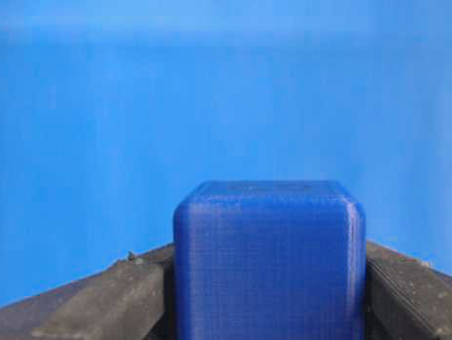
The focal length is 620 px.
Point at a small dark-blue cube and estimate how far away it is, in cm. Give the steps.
Pixel: (270, 279)
Opposite edges: (174, 282), (365, 280)
Apparent size = sqrt((365 - 174)^2 + (282 - 280)^2) = 191 px
Physical size: about 4.1 cm
Depth = focal length * physical size / apparent size = 620 * 4.1 / 191 = 13.3 cm
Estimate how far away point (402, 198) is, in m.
0.388
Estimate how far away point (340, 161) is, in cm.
38.8
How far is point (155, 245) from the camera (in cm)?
38.4
